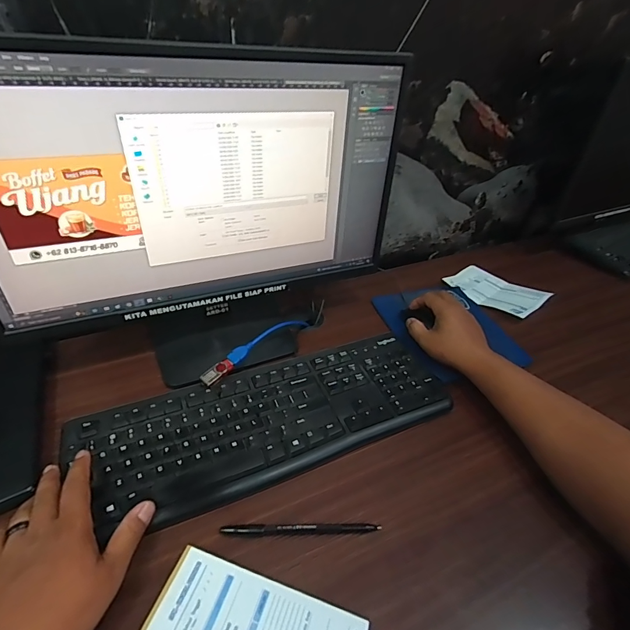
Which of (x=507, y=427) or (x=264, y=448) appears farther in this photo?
(x=507, y=427)

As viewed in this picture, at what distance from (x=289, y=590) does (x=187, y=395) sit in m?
0.24

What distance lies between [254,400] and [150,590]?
0.20 metres

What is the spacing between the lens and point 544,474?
41.7 centimetres

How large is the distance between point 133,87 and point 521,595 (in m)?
0.58

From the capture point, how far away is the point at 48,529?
313 mm

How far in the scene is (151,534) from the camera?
35.4 centimetres

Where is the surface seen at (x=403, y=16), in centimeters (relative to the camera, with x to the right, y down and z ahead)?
(12.3, -41.6, 53.2)

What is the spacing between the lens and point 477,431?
1.549 ft

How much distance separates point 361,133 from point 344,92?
0.05 meters

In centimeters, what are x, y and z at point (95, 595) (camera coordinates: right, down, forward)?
(-16.4, 21.0, 28.6)

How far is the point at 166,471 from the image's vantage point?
38.7 centimetres

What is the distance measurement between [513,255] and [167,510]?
0.92m

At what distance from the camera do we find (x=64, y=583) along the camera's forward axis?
0.910 feet

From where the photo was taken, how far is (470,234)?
0.86 metres

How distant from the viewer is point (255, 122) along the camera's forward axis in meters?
0.42

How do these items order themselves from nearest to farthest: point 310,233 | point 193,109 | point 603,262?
point 193,109 < point 310,233 < point 603,262

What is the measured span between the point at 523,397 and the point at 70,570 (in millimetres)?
456

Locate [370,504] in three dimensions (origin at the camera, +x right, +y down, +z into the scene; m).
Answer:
(0.056, 0.193, 0.389)

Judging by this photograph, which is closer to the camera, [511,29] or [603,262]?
[511,29]

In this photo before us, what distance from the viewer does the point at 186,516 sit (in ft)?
1.21

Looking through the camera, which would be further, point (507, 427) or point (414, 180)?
point (414, 180)

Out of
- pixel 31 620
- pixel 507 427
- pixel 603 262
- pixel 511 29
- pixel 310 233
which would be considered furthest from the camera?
pixel 603 262
